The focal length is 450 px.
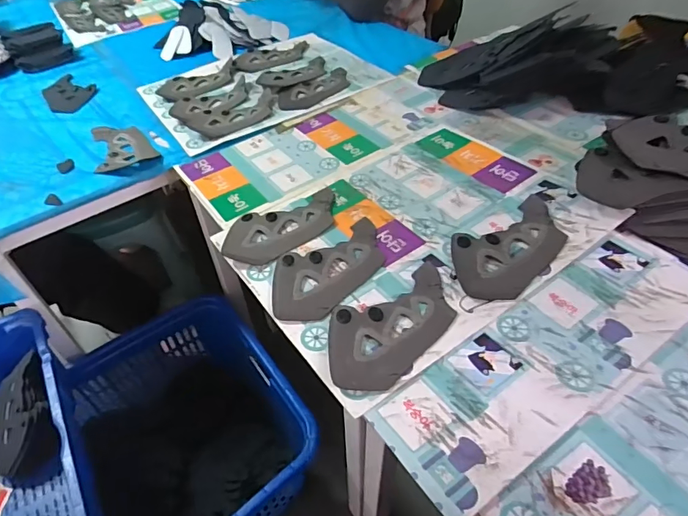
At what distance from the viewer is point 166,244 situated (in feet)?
4.579

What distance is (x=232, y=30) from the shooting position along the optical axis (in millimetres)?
1287

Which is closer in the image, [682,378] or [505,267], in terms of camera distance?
[682,378]

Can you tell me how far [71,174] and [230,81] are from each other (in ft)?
1.512

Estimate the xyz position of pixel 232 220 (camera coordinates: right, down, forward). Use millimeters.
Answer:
(-193, -65, 769)

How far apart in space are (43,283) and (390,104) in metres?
1.029

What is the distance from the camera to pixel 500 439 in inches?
19.81

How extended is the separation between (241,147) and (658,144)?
720 millimetres

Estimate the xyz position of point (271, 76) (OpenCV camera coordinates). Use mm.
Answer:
(-183, -456, 1131)

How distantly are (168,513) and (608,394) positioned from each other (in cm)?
89.8

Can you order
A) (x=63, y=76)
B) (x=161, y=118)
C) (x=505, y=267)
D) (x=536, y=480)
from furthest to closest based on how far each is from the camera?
(x=63, y=76)
(x=161, y=118)
(x=505, y=267)
(x=536, y=480)

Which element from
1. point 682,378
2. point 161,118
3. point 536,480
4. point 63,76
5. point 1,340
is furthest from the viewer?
point 63,76

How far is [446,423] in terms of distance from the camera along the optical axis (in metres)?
0.516

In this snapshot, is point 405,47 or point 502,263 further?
point 405,47

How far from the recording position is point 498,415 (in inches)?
20.53

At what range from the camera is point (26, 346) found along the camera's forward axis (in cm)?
91.8

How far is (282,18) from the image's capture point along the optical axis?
144.9 cm

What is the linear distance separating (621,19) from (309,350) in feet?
5.846

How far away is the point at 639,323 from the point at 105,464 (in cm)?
105.2

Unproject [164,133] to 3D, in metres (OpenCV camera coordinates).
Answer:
(-0.395, -0.274, 0.969)

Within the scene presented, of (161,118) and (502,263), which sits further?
(161,118)

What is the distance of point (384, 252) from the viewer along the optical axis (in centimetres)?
70.6

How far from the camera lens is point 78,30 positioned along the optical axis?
59.06 inches
